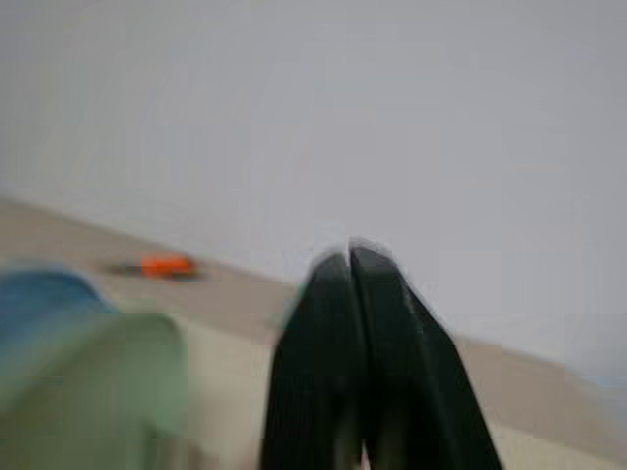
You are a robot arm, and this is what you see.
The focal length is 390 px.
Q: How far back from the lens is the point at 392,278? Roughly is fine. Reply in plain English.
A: In this image, the depth of the point at 392,278 is roughly 0.07 m.
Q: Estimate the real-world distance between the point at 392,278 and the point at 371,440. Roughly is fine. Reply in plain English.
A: Between the point at 392,278 and the point at 371,440, the distance is 0.03 m.
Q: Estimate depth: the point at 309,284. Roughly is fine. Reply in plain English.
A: The point at 309,284 is at a depth of 0.07 m.
